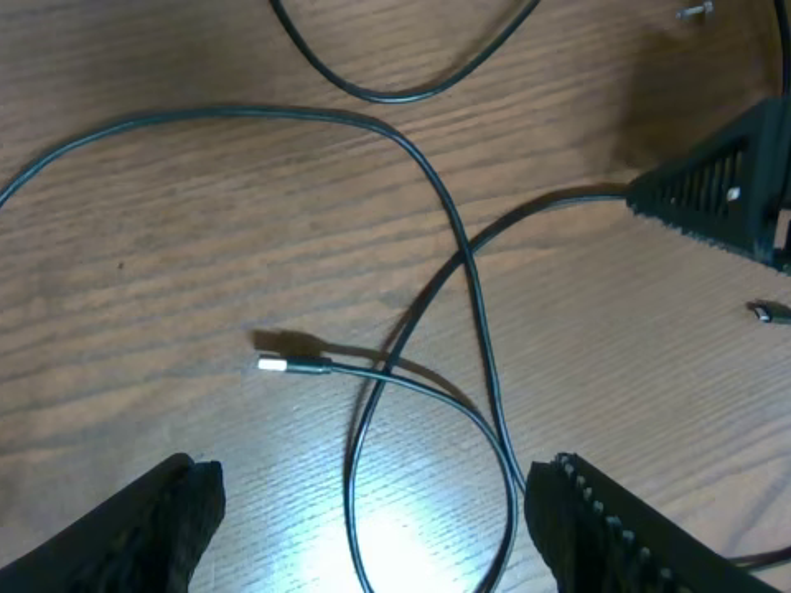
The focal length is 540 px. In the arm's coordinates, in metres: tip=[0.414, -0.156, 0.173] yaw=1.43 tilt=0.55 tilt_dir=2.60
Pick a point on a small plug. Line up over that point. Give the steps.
Small plug: pixel (773, 313)
Where the gripper would land: (291, 379)
Gap right in the image: about 0.298 m
Gap up in the image: about 0.036 m
Image right, in the arm's axes = (cos(yaw), sin(yaw)) = (cos(1.43), sin(1.43)) = (0.140, 0.990)
Image up, in the arm's axes = (-sin(yaw), cos(yaw)) = (-0.990, 0.140)
Move = gap right * image right + gap up * image up = 0.298 * (0.140, 0.990) + 0.036 * (-0.990, 0.140) = (0.006, 0.300) m
Goal = tip + move = (0.414, -0.156) + (0.006, 0.300) = (0.420, 0.144) m
Length of the move = sqrt(0.006^2 + 0.300^2) = 0.300 m
Lined up to begin with (within 0.02 m)? 0.300 >= 0.02, so no
